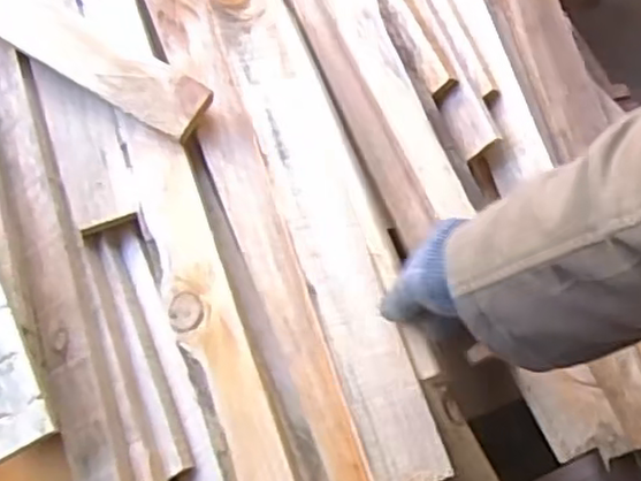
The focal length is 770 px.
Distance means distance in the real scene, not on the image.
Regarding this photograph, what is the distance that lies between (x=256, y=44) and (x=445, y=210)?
0.827 ft

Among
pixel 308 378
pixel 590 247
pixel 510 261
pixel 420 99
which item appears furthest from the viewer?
pixel 420 99

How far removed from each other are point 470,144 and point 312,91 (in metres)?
0.163

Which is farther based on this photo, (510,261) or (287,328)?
(287,328)

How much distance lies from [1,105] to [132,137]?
0.535 feet

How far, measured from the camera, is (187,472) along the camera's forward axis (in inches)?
26.99

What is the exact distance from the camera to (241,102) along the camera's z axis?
0.756m

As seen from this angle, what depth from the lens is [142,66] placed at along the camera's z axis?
0.746m

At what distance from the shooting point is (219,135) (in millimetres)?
736

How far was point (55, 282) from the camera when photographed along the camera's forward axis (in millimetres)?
736

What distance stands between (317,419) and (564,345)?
24.3 centimetres

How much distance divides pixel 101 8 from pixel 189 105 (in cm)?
16.4

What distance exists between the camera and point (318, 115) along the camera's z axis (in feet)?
2.378

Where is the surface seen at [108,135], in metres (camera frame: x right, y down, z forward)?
(-0.207, -0.103, 0.756)

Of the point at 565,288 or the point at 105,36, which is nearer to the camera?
the point at 565,288

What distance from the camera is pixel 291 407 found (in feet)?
2.177

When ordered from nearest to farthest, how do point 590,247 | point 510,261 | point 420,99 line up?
point 590,247 → point 510,261 → point 420,99

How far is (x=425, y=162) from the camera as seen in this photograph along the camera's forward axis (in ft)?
2.327

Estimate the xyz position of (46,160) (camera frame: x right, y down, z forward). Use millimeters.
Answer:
(-269, -79, 764)

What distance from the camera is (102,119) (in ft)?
2.494

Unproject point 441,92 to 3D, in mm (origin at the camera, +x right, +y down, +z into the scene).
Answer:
(121, -148, 759)

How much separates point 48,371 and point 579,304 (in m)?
0.500

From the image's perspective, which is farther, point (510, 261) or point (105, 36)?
point (105, 36)
